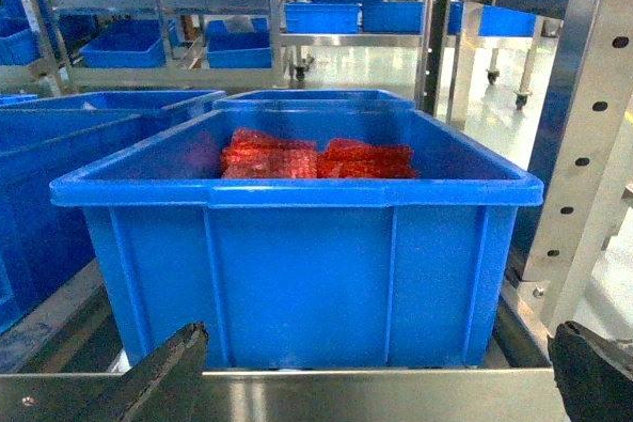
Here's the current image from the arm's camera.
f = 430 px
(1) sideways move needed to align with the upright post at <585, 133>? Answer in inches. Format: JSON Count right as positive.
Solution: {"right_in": 7.9}
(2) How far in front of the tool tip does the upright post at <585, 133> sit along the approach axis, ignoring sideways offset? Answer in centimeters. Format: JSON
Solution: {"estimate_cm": 29.1}
